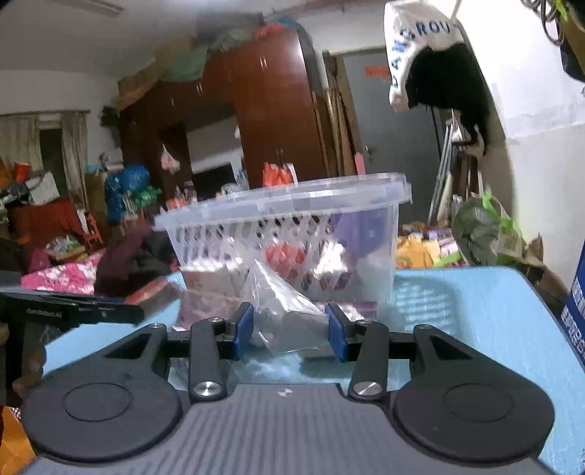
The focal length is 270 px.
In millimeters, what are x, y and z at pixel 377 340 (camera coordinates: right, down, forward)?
(30, 33, 84)

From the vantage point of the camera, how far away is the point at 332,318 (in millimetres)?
116

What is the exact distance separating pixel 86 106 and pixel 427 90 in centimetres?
417.9

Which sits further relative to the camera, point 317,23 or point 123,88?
point 123,88

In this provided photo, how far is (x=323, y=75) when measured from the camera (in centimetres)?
255.0

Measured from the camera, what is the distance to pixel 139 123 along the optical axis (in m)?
2.869

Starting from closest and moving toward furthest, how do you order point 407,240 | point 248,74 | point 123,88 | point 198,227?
point 198,227
point 407,240
point 248,74
point 123,88

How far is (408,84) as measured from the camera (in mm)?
922

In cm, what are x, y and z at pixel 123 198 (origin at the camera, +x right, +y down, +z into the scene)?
(-199.3, -53.5, 279.5)

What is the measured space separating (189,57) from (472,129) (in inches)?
113.37

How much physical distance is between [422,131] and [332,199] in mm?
2622

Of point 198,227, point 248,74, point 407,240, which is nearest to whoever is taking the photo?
point 198,227

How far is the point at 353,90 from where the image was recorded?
7.570 ft

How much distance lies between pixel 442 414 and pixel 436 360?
2.5 cm

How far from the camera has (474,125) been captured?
94.1 cm

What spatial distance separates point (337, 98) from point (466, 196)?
5.925 ft

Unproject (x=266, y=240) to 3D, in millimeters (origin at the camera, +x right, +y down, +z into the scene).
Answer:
(-21, -2, 243)

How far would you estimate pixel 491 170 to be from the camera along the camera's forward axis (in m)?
1.023

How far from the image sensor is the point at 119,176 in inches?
111.75

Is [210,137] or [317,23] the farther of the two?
[210,137]

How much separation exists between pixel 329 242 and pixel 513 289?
0.747 ft

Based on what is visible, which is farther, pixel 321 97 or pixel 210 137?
pixel 210 137

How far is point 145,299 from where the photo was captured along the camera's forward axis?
222 millimetres
